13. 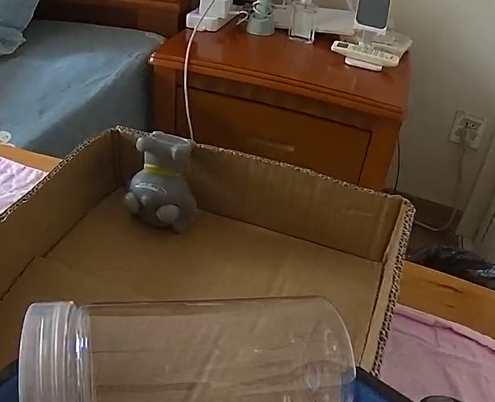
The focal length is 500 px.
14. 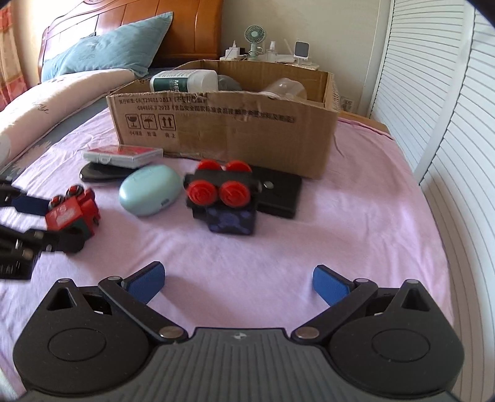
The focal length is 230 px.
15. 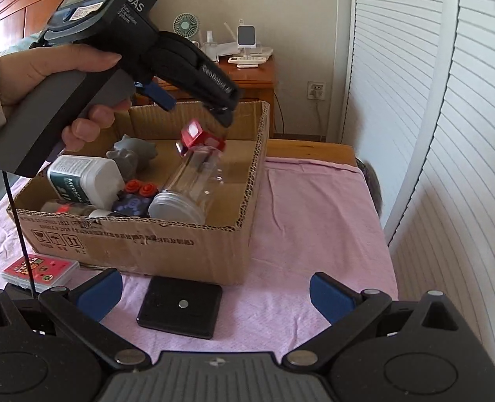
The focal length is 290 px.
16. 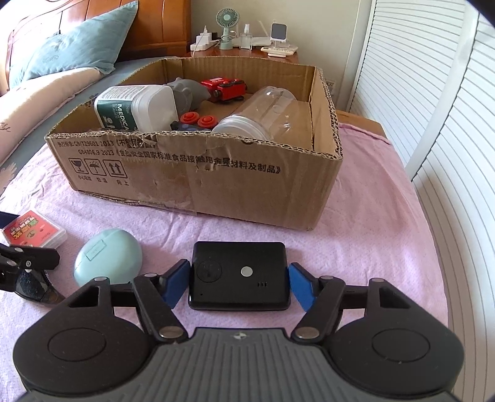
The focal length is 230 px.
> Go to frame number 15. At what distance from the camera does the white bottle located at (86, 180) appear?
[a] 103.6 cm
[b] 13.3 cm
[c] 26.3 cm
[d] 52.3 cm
[c]
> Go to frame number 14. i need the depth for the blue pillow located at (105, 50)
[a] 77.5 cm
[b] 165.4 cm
[a]
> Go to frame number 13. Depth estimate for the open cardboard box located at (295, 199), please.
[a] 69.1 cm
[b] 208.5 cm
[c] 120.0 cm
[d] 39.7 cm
[d]
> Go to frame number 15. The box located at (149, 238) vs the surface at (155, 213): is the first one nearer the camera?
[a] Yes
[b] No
[a]
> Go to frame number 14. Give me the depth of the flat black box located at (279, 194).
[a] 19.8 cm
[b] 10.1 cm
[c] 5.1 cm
[a]
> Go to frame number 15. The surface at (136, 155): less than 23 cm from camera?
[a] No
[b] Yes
[a]
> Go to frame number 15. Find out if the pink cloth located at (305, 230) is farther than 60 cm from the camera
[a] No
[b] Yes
[a]
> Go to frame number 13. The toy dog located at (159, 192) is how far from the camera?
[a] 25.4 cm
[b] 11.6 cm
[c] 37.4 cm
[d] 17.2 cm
[c]
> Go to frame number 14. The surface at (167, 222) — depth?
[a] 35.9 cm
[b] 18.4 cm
[b]
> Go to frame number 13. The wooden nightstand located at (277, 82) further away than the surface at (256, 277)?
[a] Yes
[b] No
[a]
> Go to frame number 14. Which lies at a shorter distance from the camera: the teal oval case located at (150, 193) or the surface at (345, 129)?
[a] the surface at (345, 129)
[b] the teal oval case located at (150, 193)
[b]
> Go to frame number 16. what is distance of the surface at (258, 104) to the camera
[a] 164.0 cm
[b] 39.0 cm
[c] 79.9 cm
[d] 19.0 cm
[d]
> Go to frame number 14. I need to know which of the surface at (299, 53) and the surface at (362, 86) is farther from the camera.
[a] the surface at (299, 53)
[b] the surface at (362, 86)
[b]
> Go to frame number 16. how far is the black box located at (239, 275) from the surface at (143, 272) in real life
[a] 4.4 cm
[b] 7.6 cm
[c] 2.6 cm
[b]
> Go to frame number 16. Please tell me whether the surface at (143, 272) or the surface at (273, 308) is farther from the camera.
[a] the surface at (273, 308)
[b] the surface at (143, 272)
[b]
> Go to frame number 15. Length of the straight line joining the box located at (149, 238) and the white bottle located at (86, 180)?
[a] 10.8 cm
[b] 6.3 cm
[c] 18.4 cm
[a]
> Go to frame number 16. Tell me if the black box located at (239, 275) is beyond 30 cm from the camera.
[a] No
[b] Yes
[a]
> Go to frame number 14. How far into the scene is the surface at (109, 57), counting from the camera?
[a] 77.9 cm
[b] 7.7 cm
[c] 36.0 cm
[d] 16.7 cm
[a]
